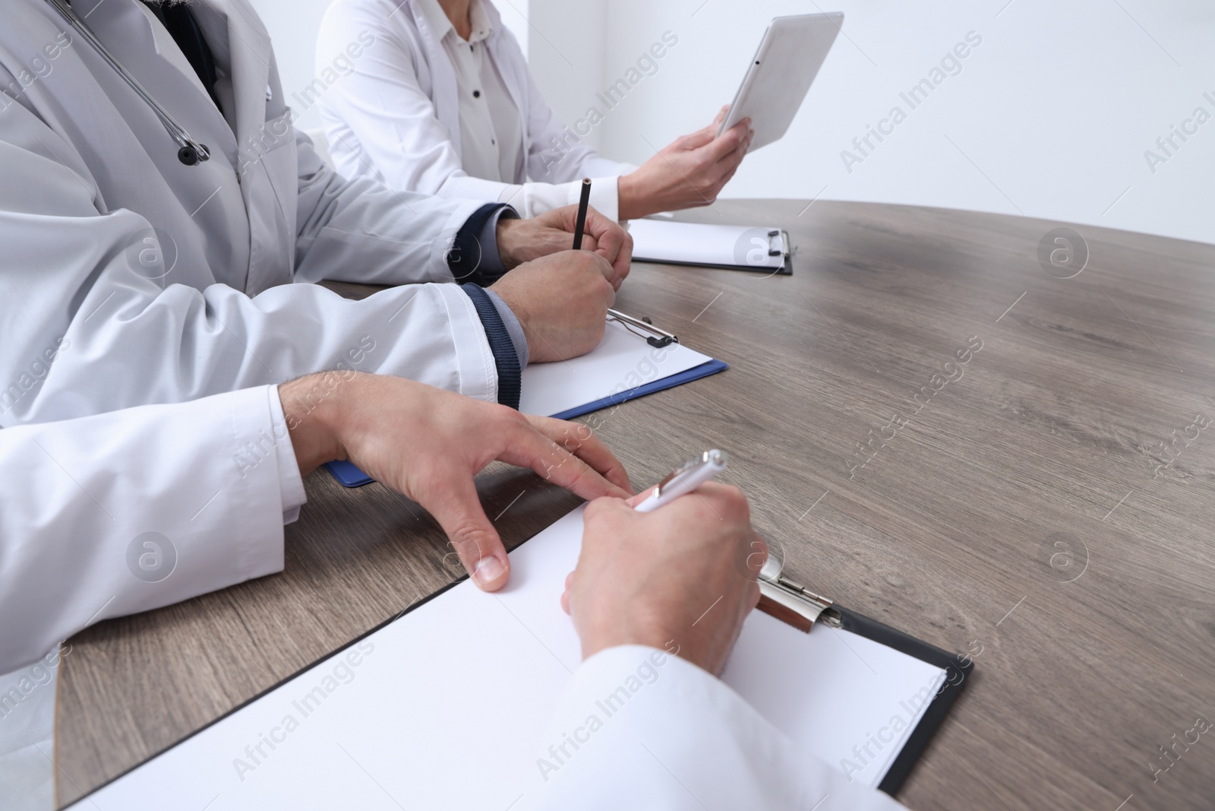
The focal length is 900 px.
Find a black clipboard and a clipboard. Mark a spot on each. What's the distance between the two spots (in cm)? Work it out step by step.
Black clipboard: pixel (937, 701), depth ≈ 44.8 cm
Clipboard: pixel (712, 245), depth ≈ 112.4 cm
Difference in the image plane ≈ 34.8 cm
Depth difference = 112.4 - 44.8 = 67.6 cm
Total distance = sqrt(difference in the image plane^2 + depth difference^2) = sqrt(34.8^2 + 67.6^2) = 76.0 cm
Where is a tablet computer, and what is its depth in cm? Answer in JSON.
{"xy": [783, 74], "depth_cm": 107.8}
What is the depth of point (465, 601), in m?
0.499
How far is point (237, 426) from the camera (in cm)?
52.5
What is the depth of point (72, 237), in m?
0.596
